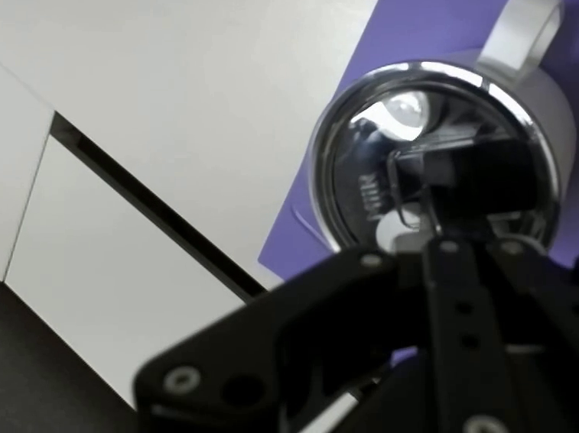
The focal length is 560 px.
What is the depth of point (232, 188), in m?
0.35
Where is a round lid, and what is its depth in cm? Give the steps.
Location: (432, 155)
Edges: (311, 158), (550, 151)
Apparent size = √((550 - 311)² + (158 - 151)²) = 239 px
True size ≈ 8.2 cm
Depth = focal length · true size / apparent size = 560 · 8.2 / 239 = 19.2 cm
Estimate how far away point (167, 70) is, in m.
0.35
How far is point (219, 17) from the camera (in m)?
0.33
